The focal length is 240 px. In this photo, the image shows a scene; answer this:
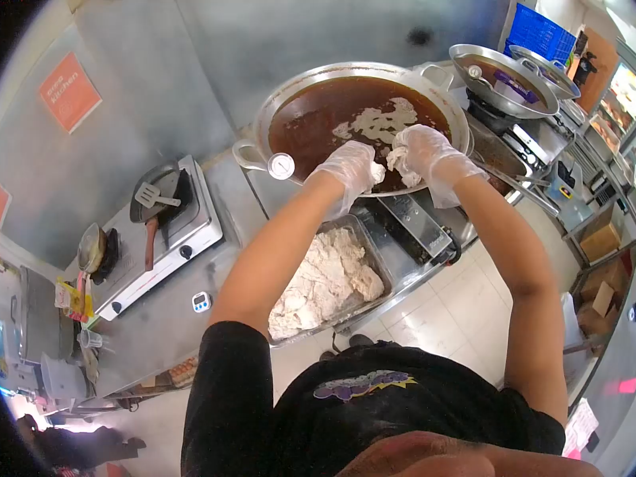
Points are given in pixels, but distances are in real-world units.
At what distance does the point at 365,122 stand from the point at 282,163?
26.9 cm

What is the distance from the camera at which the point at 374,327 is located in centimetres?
141.2

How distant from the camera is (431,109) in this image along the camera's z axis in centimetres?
57.2

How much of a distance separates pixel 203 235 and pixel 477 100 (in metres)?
1.243

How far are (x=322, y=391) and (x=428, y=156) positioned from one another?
0.367 metres

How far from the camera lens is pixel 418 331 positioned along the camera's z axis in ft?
4.488

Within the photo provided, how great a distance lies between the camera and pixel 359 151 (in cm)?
38.9

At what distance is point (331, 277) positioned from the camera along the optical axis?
628 mm

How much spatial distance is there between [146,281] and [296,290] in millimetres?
555

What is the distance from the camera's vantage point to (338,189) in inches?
13.26

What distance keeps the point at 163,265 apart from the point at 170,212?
18.4cm

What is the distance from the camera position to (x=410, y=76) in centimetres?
60.7

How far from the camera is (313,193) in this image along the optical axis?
319mm

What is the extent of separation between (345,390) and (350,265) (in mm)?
414

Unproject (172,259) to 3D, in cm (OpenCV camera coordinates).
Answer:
(-48.7, 6.9, 70.7)

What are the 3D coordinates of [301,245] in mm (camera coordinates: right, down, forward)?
(-21, 9, 302)

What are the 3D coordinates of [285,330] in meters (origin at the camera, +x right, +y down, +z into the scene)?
(-0.090, 0.245, 0.614)

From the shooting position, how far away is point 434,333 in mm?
1351
